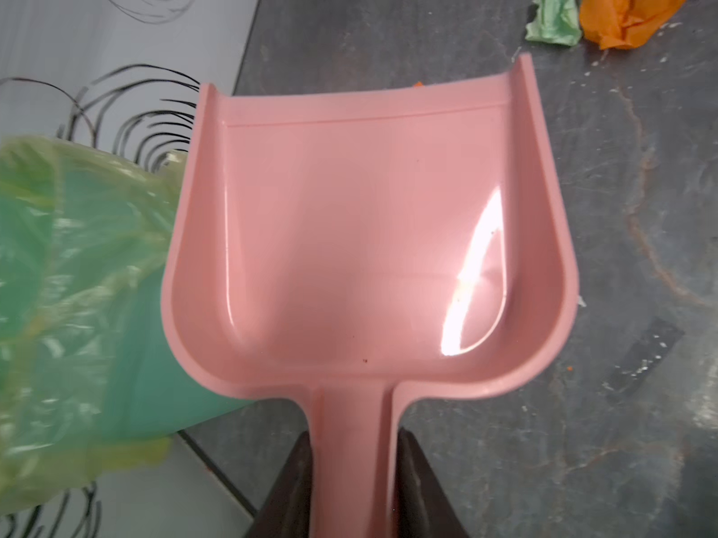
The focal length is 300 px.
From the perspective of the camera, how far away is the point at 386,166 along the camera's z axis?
0.450ft

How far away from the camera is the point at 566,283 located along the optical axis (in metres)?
0.09

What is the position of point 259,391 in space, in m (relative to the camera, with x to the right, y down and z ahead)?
(-0.030, 0.035, 0.090)

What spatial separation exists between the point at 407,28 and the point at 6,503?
51.7 centimetres

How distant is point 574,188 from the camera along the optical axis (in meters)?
0.27

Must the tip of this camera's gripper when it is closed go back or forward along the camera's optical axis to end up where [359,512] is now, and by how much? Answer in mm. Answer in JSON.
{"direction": "back", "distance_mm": 17}

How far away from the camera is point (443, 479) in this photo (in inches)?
11.43

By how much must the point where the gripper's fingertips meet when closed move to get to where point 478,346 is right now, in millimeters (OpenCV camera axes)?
(48, -23, 25)

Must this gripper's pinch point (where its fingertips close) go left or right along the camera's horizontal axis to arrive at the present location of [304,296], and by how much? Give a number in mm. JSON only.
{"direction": "left", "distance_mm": 22}

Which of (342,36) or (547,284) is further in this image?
(342,36)

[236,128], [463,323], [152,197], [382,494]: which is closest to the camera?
[382,494]

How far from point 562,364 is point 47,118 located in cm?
66.9

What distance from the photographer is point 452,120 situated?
0.14m

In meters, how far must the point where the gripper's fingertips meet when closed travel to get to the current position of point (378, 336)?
0.04

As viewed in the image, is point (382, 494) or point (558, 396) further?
point (558, 396)

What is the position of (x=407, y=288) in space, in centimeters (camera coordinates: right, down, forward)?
(2.0, 0.8, 12.6)

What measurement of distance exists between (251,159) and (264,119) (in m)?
0.02

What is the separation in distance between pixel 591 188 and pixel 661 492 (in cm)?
22.0

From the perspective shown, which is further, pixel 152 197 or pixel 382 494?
pixel 152 197

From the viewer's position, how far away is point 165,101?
50.8cm

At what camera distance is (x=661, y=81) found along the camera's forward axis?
24.8cm

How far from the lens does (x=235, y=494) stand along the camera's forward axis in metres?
0.42

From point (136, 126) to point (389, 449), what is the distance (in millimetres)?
605

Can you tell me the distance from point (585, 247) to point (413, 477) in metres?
0.27

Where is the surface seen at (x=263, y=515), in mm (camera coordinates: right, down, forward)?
(-20, 48, 63)

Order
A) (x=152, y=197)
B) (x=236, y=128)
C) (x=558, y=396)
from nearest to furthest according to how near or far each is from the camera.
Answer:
(x=236, y=128) → (x=152, y=197) → (x=558, y=396)

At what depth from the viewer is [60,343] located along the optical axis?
0.510 feet
